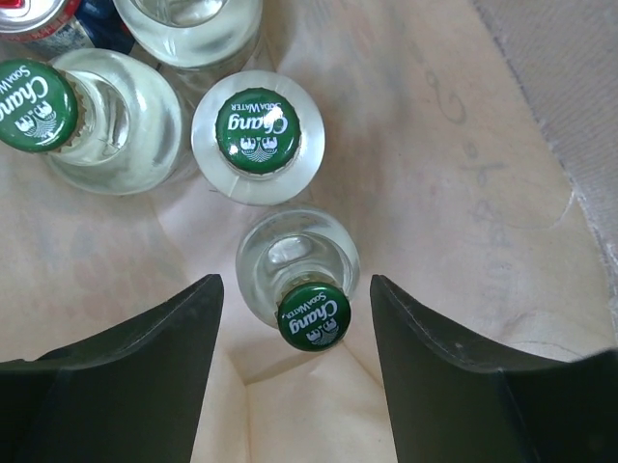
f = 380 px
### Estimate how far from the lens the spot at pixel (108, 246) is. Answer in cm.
21.2

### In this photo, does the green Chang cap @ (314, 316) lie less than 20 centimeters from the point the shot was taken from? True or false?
True.

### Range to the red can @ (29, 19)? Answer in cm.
13.8

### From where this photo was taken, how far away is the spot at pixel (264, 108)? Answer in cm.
11.9

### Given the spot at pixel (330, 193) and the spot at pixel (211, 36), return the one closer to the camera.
spot at pixel (211, 36)

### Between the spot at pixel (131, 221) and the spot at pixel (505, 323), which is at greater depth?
spot at pixel (131, 221)

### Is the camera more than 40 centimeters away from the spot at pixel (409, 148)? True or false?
False.

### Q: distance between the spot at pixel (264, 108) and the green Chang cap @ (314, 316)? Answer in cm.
7.2

